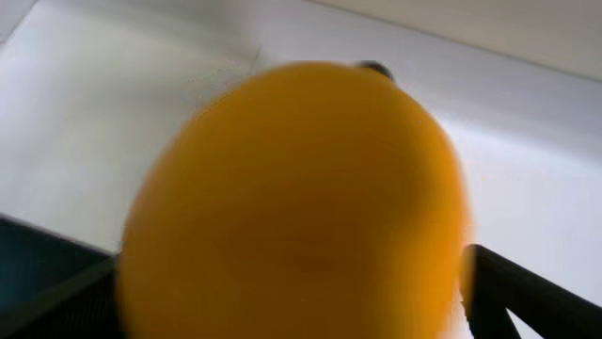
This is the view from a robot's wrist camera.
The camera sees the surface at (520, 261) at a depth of 16.1 cm.
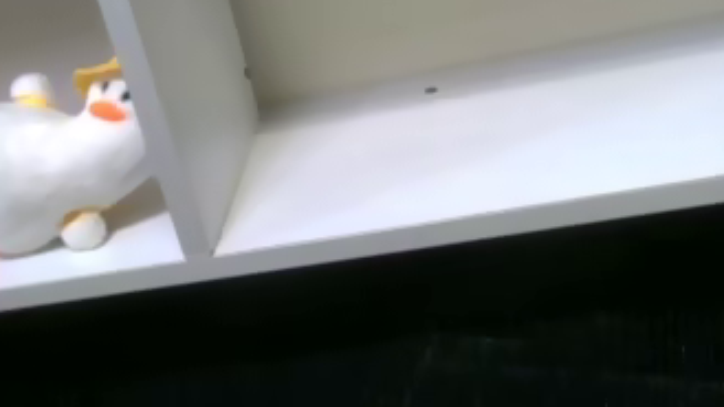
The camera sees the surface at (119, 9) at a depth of 26.6 cm.
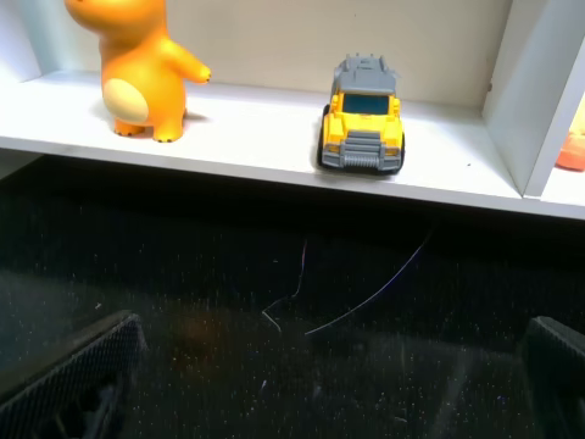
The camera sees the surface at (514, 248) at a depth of 37.8 cm.
